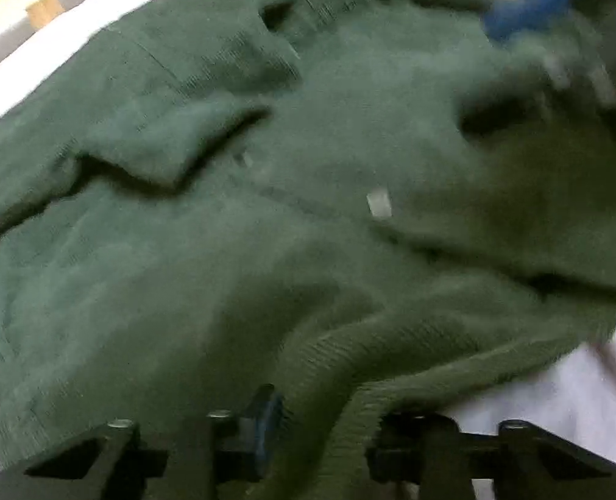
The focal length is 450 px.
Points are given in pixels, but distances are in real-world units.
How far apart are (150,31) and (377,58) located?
0.212m

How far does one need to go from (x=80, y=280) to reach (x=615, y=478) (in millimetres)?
284

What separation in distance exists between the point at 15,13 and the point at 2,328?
1.537 ft

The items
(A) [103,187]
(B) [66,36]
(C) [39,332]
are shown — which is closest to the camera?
(C) [39,332]

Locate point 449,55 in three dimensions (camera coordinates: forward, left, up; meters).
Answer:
(0.314, -0.107, 0.150)

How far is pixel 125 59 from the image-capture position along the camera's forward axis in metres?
0.363

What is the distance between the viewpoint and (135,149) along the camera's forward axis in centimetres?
29.4

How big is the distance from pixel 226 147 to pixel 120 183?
3.31 inches

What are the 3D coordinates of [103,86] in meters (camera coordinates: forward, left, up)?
(0.353, 0.179, 0.146)

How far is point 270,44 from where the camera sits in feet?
1.128

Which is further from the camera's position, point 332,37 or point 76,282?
point 332,37

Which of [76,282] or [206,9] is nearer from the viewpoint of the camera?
[76,282]

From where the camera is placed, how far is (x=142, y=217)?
294 millimetres

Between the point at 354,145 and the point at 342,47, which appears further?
the point at 342,47

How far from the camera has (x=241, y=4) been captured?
372 mm

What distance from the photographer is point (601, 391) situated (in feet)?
0.499

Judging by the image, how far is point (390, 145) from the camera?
0.264 meters

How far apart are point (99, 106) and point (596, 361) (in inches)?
15.04

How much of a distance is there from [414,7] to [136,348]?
1.198 feet

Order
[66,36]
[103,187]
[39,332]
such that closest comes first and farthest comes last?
[39,332], [103,187], [66,36]

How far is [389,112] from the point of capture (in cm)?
28.6

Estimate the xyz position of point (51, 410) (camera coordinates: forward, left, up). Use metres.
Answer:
(0.201, 0.136, -0.082)

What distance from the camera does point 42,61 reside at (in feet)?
1.490
